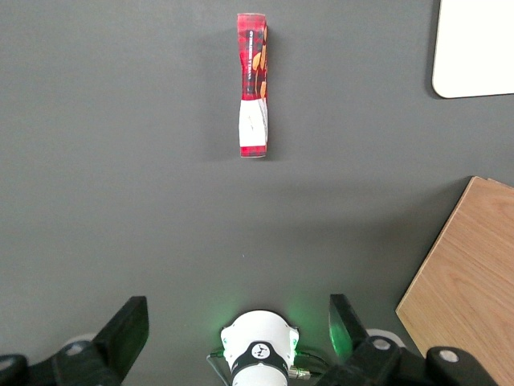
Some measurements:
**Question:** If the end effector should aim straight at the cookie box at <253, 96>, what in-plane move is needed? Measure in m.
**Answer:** 0.005 right; 0.152 up

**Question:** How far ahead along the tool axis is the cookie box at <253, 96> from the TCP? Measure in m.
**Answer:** 0.346

